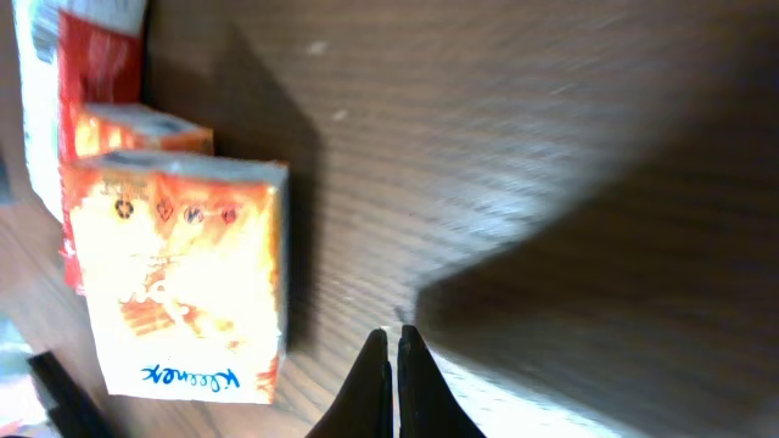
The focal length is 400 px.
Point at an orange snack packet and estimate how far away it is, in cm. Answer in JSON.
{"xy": [177, 213], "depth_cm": 9.7}
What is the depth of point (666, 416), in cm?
7.1
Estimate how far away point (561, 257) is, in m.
0.076
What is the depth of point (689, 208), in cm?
6.2
